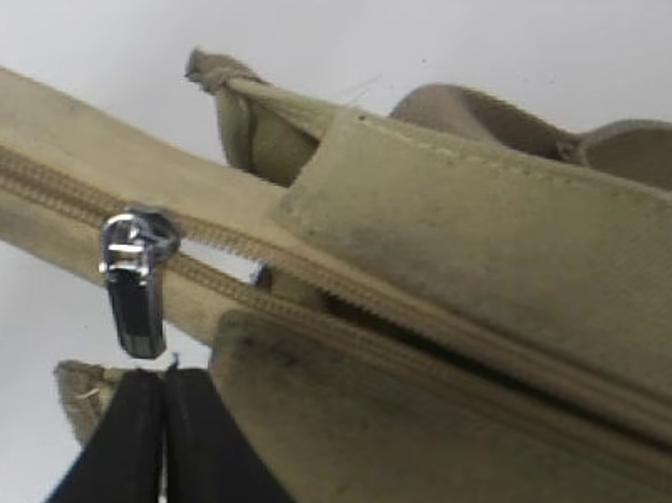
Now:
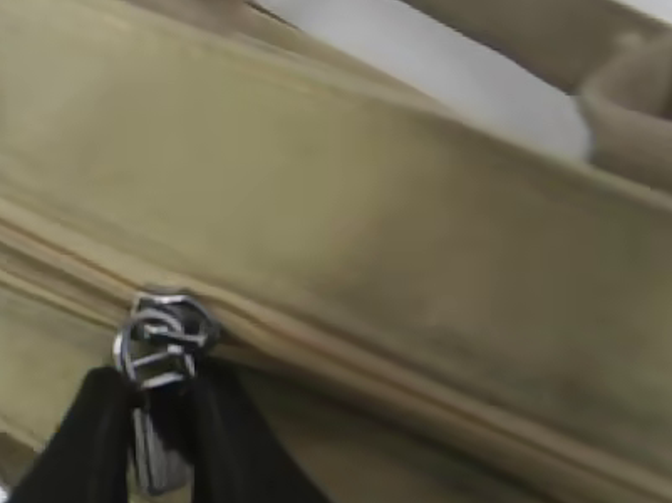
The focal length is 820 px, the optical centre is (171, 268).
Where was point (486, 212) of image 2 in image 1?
out of view
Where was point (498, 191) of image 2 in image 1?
out of view
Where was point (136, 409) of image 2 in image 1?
on the gripper
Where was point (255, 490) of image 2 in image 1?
on the gripper
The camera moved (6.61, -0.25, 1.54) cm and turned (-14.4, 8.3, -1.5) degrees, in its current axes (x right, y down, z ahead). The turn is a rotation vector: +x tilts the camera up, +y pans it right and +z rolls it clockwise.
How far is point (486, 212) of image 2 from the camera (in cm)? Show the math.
In image 1: out of view, so can't triangulate
Depth: about 11.9 cm
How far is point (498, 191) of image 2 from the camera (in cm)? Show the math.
In image 1: out of view, so can't triangulate
Depth: about 11.9 cm
